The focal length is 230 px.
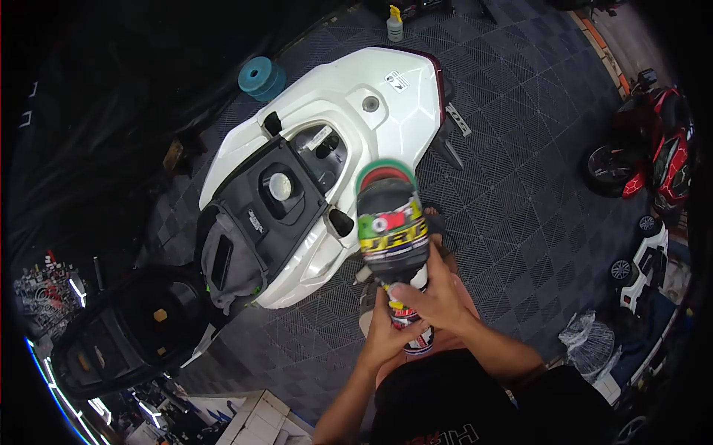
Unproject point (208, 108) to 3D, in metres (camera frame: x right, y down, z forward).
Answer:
(-0.926, -0.691, 1.069)

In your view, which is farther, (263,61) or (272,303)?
(263,61)

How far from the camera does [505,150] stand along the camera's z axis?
1012 millimetres

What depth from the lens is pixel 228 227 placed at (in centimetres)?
59.6

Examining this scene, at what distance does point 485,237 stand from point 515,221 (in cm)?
21.2

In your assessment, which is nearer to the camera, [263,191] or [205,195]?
[263,191]

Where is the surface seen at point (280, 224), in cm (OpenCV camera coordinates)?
(-15.4, 1.1, 43.6)

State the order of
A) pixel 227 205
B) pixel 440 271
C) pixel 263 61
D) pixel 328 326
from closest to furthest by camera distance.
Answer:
pixel 440 271 < pixel 227 205 < pixel 263 61 < pixel 328 326

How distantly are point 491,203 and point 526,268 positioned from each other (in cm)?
48.1

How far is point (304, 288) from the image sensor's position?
0.428m

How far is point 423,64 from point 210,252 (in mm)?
775

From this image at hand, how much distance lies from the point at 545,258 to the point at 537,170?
0.539m

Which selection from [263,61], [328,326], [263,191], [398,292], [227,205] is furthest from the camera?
[328,326]

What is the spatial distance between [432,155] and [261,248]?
3.027 ft

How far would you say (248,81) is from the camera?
97.0 cm

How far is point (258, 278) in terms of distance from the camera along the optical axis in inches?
24.28

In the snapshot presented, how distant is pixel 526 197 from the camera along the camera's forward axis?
1023 mm

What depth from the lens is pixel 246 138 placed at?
0.396 meters

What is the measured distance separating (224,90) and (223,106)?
11.3cm

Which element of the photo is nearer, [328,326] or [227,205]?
[227,205]

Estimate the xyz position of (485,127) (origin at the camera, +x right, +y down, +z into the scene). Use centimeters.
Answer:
(68.7, -49.4, 101.5)

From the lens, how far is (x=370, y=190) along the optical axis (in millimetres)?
240

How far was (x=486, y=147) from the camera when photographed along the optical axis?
1.031 m
